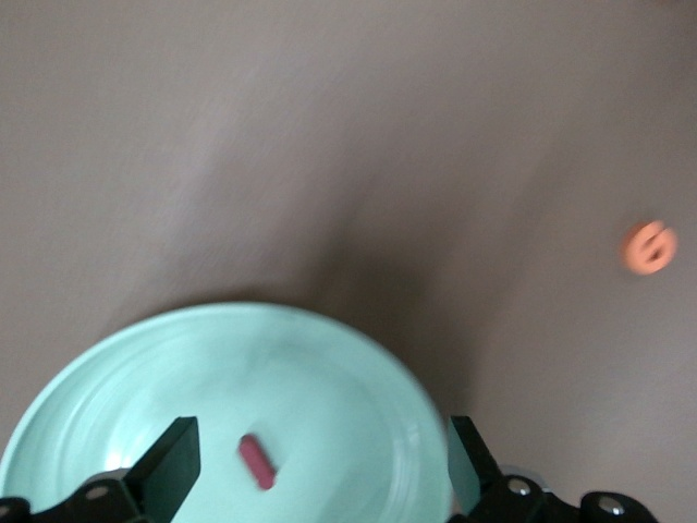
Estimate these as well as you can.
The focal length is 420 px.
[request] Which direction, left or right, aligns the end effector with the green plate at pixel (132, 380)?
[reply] left
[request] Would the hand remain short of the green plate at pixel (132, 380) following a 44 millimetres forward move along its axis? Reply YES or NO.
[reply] NO.
